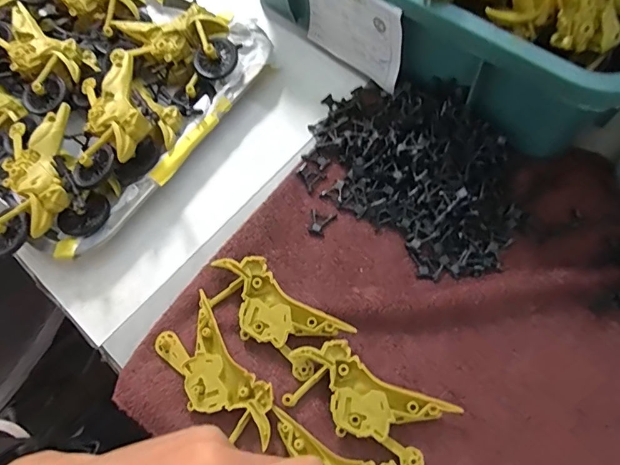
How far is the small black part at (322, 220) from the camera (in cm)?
33.0
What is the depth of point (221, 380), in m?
0.279
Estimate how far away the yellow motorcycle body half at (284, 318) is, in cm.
29.9
